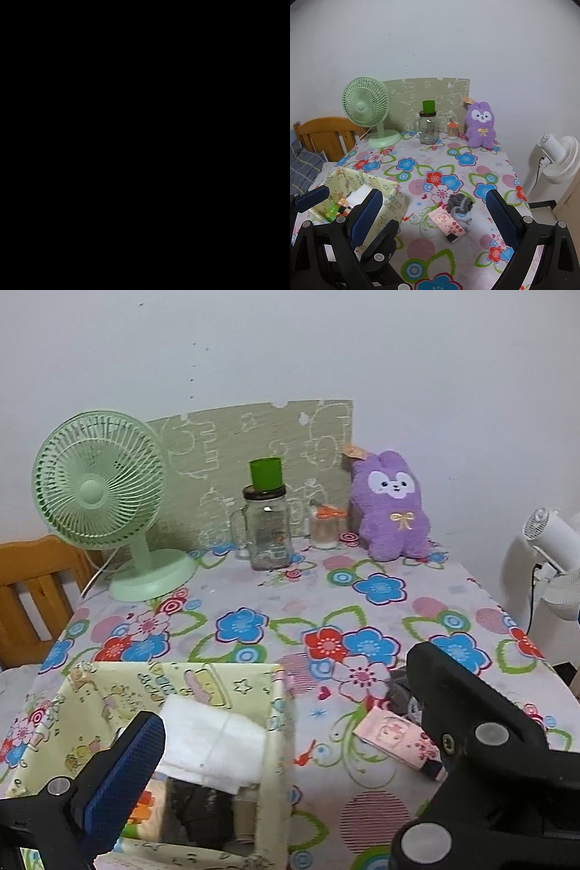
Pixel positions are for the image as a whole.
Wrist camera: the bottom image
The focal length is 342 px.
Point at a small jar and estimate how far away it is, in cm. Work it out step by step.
Position in the image: (325, 527)
Endpoints: (310, 524), (344, 530)
Apparent size = √((344 - 310)² + (530 - 524)²) = 35 px
Actual size ≈ 6.6 cm
Depth = focal length · actual size / apparent size = 342 · 6.6 / 35 = 64.5 cm
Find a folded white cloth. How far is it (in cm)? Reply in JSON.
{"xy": [213, 741], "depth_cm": 22.8}
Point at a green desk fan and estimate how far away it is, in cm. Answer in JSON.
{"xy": [103, 491], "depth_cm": 38.5}
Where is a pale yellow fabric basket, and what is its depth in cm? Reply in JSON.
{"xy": [187, 692], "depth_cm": 27.0}
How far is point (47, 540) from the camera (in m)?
0.585
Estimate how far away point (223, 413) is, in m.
0.548
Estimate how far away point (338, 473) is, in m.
0.644
